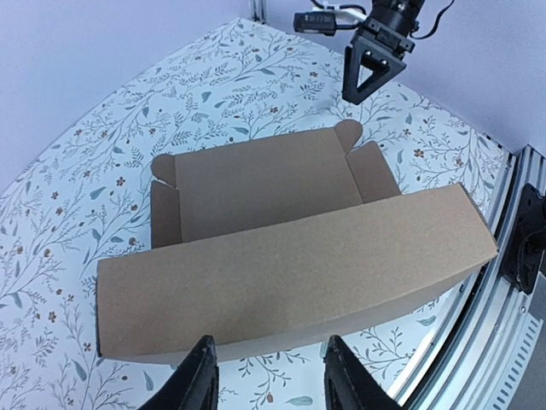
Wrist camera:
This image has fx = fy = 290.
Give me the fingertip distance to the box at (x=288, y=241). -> 3.3 inches.
